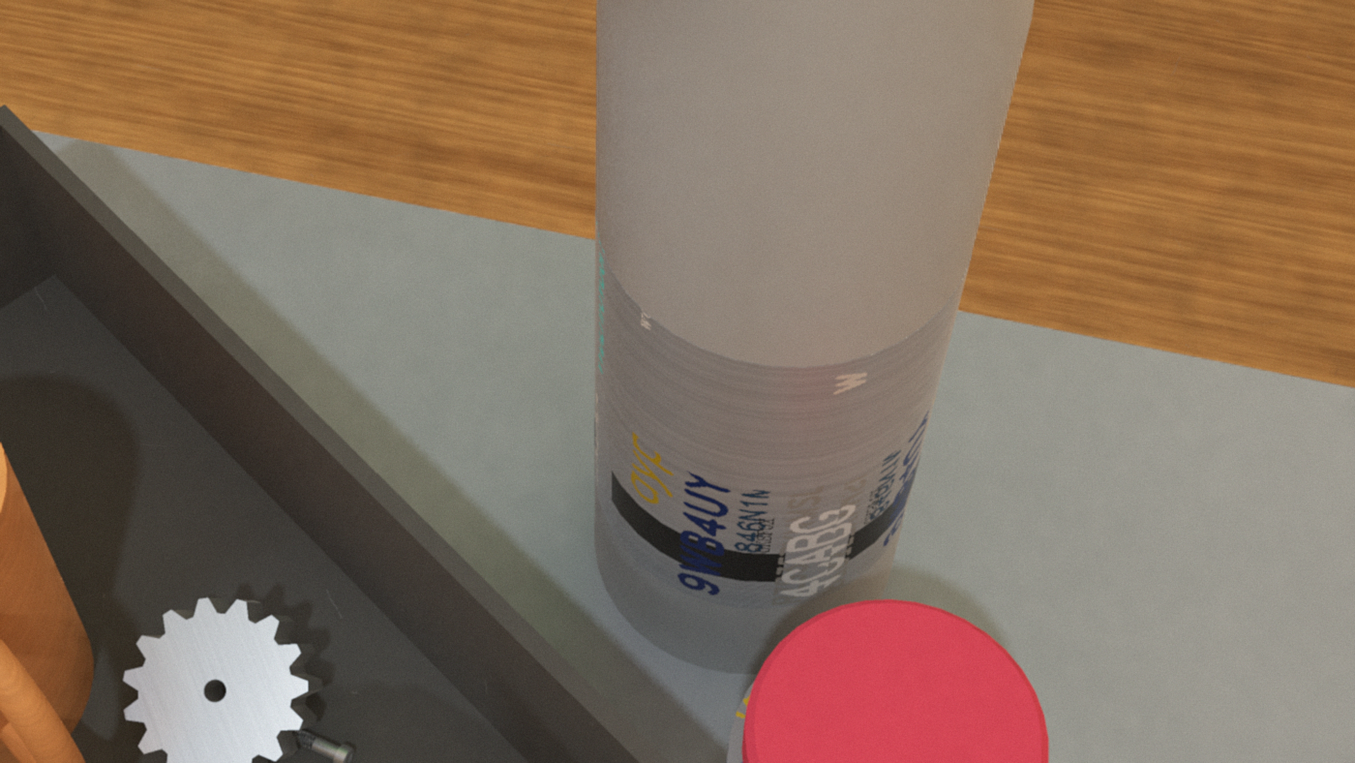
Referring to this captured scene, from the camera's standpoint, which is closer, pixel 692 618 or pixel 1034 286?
pixel 692 618

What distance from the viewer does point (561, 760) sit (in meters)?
0.53

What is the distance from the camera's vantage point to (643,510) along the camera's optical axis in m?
0.53

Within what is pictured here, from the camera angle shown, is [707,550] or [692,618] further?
[692,618]

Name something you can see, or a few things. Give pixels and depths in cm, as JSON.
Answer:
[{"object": "bolt", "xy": [324, 747], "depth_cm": 55.4}]

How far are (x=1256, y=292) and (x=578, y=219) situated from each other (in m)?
0.58

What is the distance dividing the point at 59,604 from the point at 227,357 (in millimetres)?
77

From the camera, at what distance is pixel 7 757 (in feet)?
1.77

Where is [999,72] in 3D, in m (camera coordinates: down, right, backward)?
(-0.060, 0.062, -0.396)

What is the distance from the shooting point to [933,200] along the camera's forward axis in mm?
415

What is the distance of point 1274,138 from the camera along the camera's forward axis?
1825 millimetres

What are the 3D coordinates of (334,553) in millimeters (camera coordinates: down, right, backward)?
(49, -98, -585)

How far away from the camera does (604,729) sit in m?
0.49

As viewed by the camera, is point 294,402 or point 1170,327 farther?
point 1170,327

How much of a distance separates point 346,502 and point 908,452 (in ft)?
0.49

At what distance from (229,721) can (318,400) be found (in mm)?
123

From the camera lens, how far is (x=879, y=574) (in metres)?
0.57

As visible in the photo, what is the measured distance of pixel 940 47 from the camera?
0.38 metres
